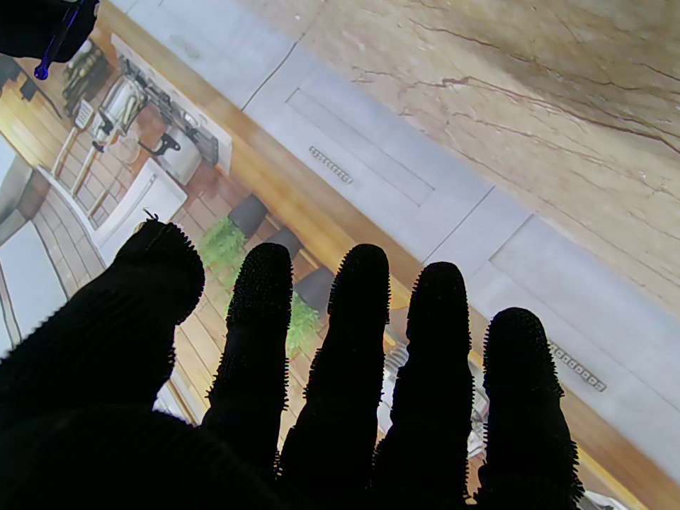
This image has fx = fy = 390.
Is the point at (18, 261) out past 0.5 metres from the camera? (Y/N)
Y

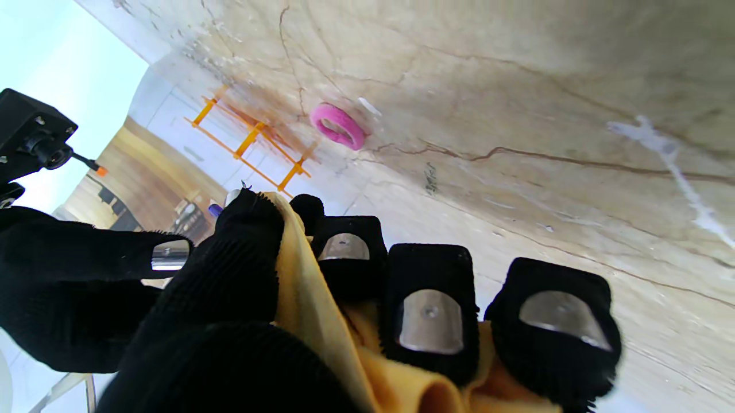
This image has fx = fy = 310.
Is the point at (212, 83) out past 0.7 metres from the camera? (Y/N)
N

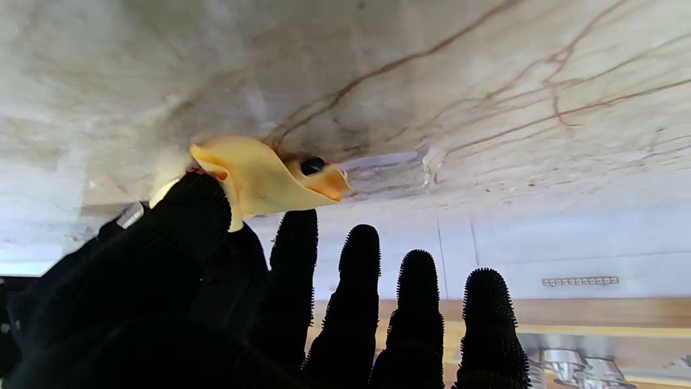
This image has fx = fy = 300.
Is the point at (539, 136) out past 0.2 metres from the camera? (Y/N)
N

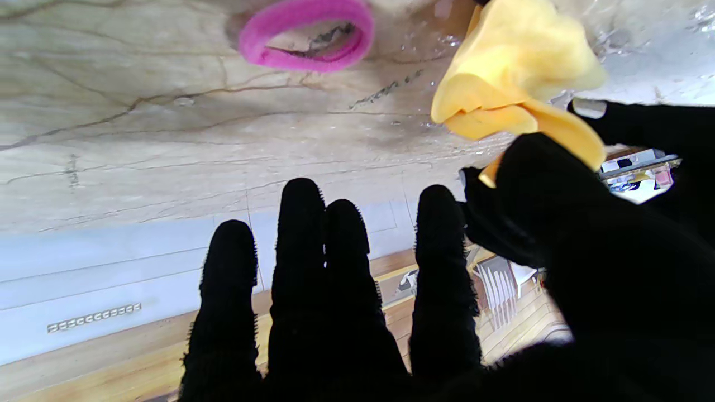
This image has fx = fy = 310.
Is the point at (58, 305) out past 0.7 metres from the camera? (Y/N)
N

